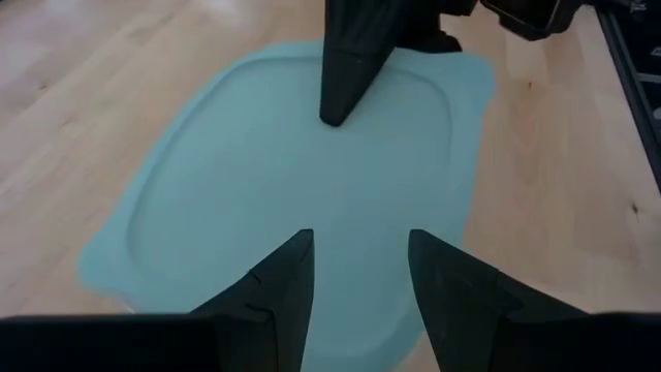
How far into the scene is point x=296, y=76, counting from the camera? About 18.5 cm.
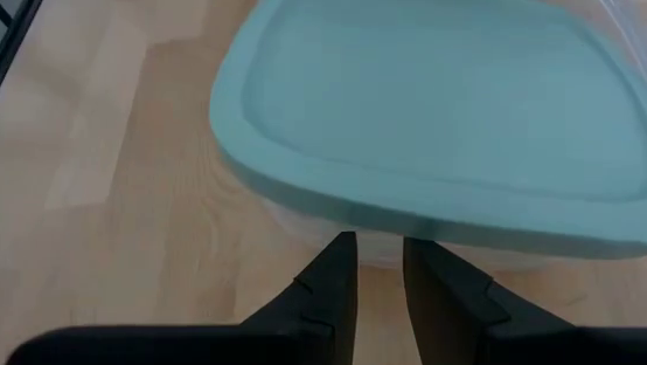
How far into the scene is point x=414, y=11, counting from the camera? About 14.8 cm.
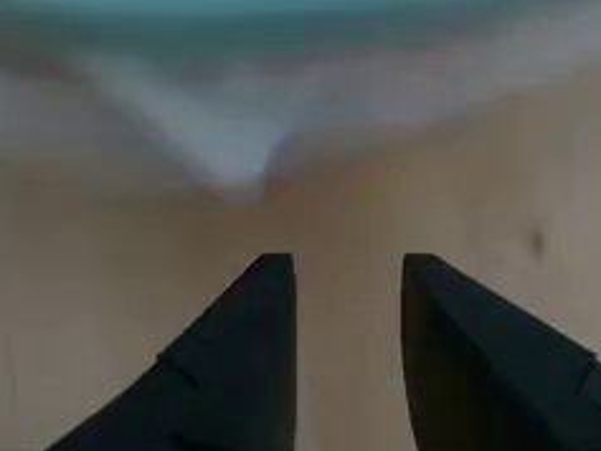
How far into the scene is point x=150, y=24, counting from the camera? About 11.8 cm.
